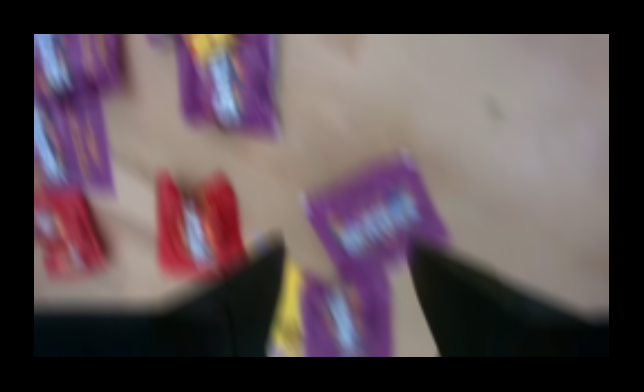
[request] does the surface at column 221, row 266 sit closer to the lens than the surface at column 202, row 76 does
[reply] No
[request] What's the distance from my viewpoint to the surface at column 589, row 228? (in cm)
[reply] ~18.7cm
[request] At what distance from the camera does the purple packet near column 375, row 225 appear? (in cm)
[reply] ~19.9cm
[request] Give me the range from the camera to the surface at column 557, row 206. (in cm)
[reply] ~18.7cm
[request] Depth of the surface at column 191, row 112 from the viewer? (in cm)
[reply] ~19.3cm
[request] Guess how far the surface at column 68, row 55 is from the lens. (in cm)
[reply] ~19.8cm
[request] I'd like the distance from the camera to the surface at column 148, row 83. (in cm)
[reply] ~21.2cm
